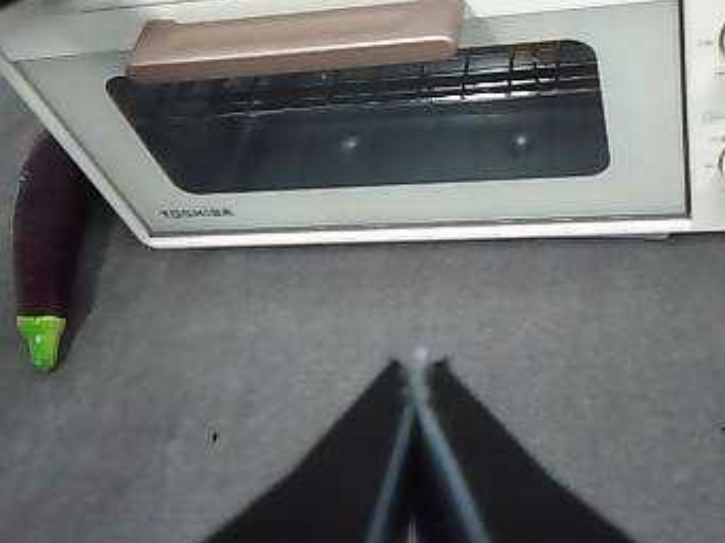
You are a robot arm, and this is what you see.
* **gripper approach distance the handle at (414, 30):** 23.2 centimetres
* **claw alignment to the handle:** 0.3 centimetres left and 0.3 centimetres up
